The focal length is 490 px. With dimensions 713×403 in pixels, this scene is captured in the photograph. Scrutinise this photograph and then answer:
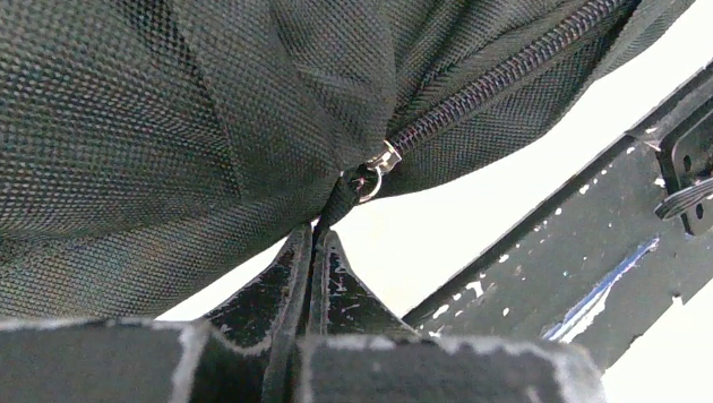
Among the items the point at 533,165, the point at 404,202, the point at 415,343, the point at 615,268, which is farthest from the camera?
the point at 615,268

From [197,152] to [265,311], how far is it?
0.084m

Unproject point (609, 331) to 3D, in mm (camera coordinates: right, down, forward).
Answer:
(150, 76, 296)

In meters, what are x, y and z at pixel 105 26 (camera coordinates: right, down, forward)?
(-0.065, -0.046, 0.122)

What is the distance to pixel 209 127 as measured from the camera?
0.491 ft

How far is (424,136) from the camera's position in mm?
194

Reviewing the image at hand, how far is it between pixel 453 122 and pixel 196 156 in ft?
0.325

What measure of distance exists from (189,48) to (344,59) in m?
0.054

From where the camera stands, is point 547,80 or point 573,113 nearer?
point 547,80

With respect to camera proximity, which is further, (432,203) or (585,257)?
(585,257)

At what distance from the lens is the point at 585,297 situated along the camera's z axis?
0.283 meters

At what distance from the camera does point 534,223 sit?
10.20 inches

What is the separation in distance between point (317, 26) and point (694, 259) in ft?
0.966

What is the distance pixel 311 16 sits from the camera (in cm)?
15.5

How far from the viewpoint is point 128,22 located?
12.5 centimetres

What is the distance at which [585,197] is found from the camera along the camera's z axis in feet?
0.882

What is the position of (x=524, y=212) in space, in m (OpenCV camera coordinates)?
(0.086, 0.005, 0.253)

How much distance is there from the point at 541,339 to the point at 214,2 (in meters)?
0.239

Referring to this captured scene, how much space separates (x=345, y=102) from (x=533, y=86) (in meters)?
0.076

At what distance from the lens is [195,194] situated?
162 mm

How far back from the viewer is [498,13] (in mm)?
183

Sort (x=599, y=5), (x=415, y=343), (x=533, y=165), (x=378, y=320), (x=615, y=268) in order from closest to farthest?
(x=415, y=343) < (x=378, y=320) < (x=599, y=5) < (x=533, y=165) < (x=615, y=268)

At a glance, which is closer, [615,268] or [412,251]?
[412,251]
